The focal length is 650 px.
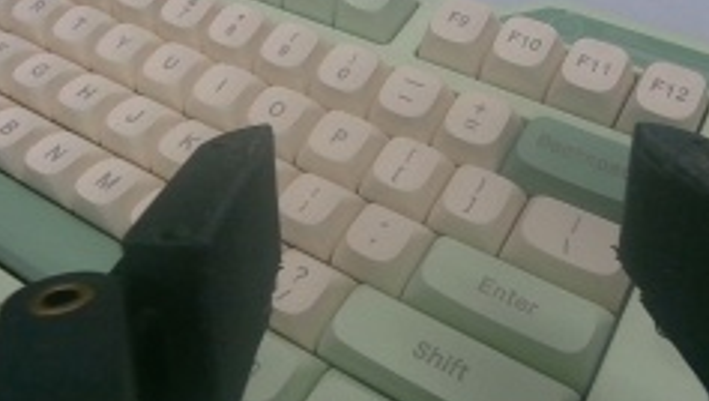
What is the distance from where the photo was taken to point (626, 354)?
125mm

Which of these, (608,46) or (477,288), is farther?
(608,46)

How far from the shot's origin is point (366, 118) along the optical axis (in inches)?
6.59

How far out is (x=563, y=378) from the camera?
4.86 inches

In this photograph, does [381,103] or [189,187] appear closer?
[189,187]

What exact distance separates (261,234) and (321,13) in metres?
0.12

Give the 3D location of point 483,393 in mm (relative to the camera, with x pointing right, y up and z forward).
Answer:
(24, -36, 120)

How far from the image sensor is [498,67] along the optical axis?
16.3 cm

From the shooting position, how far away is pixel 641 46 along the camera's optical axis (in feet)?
0.55

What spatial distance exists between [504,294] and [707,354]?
0.05 meters

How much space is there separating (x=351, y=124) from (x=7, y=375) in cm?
10.9

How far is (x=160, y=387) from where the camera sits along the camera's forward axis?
0.248 ft

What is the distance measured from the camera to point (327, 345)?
0.432ft

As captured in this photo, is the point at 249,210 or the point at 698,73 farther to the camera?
the point at 698,73

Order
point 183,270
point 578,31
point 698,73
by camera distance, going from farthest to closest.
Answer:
point 578,31 > point 698,73 > point 183,270

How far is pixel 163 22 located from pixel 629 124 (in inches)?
5.20

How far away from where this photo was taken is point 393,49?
0.590ft

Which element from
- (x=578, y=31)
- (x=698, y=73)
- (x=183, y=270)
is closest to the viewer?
(x=183, y=270)

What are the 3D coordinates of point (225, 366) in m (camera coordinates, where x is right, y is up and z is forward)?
(-0.014, -0.019, 0.076)

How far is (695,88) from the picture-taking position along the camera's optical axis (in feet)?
0.47

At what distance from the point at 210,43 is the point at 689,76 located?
125 mm

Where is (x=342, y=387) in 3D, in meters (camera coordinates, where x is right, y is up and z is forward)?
(-0.002, -0.035, 0.125)

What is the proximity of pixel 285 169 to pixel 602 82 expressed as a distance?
0.08 metres
